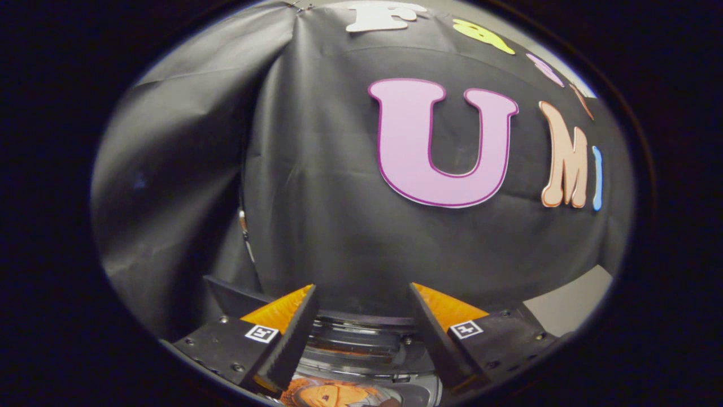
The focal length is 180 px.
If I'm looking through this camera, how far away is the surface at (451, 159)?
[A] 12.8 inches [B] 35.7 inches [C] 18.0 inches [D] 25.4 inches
[A] 12.8 inches
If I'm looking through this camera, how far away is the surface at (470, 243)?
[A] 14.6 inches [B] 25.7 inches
[A] 14.6 inches
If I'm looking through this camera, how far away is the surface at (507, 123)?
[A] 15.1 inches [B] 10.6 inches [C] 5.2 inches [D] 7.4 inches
[B] 10.6 inches
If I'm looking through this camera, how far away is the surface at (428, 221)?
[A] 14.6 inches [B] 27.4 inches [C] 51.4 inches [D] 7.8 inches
[A] 14.6 inches
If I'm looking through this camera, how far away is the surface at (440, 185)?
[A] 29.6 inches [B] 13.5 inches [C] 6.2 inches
[B] 13.5 inches
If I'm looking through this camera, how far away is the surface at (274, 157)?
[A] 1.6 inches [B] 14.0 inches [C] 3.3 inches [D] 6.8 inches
[B] 14.0 inches
